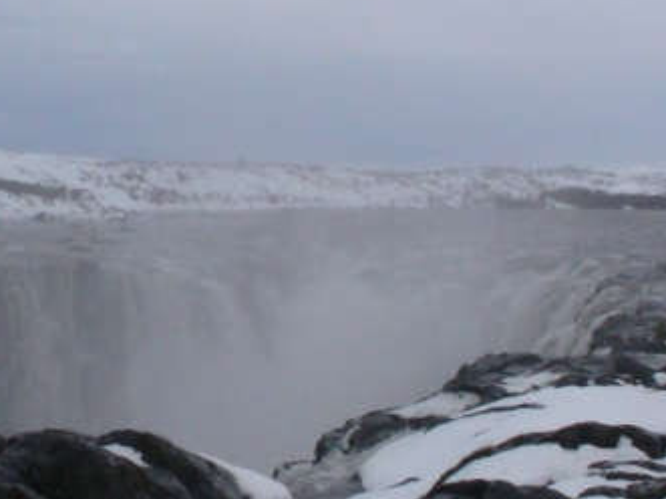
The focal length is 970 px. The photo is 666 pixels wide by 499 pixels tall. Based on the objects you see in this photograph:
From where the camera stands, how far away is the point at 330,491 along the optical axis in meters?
12.6

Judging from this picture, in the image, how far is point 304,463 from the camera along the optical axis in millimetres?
14979

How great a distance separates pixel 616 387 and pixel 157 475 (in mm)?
6710

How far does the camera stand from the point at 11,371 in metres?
25.2

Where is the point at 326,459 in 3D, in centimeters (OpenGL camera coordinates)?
(-12, -317, -1464)

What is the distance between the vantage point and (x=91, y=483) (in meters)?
9.82

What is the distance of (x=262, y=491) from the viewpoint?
1183 centimetres

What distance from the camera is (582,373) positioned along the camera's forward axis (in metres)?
15.8

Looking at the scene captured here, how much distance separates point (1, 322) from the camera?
82.1ft

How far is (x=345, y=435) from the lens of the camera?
1532 cm

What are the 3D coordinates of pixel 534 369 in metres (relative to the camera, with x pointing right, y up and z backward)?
(3.64, -2.21, -18.33)

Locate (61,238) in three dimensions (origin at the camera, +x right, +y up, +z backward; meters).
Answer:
(-15.31, 0.60, -53.56)

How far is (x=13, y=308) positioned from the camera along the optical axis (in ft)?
83.2
